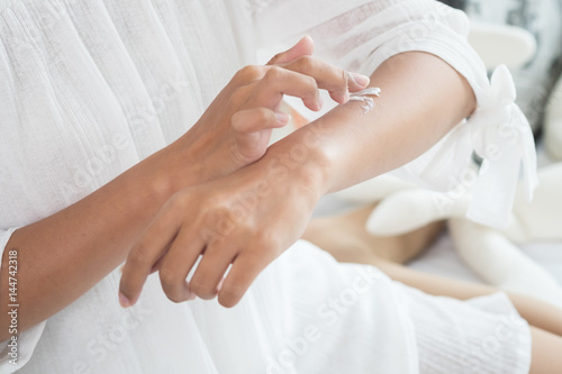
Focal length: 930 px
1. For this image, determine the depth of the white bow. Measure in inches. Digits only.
38.6
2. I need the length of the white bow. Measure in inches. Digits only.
6.7
